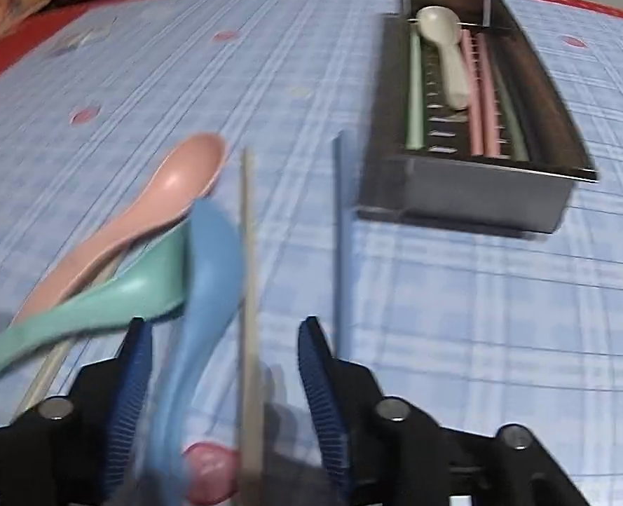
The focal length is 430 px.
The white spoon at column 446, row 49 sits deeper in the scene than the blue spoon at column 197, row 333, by five inches.
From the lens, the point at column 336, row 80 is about twelve inches away.
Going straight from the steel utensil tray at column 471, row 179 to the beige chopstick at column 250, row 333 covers four inches.
